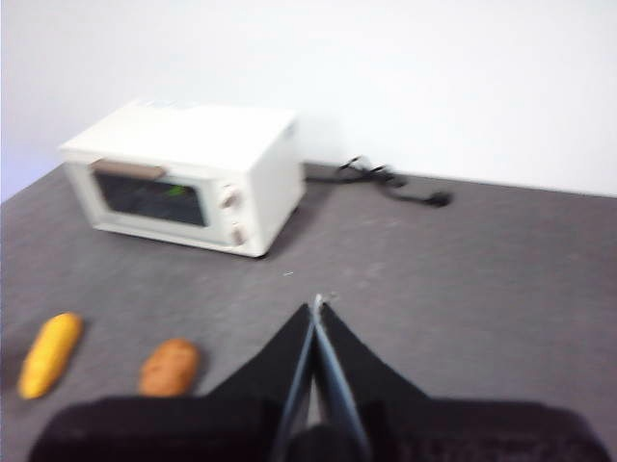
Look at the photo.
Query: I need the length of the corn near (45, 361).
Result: 5 inches.
